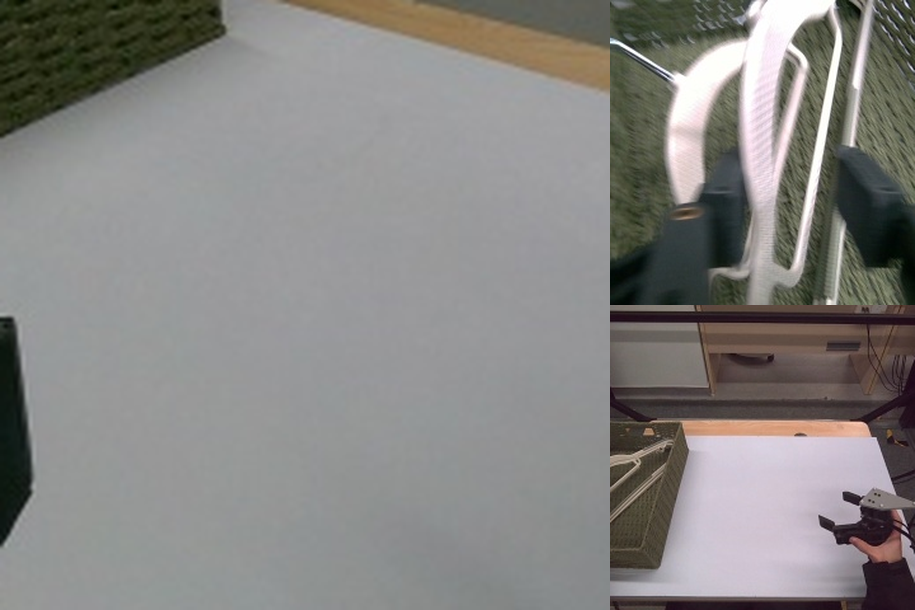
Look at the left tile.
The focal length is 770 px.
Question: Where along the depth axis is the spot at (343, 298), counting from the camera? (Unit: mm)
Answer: 325 millimetres

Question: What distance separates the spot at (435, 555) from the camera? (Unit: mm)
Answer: 234 millimetres

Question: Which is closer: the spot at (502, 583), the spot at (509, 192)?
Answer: the spot at (502, 583)

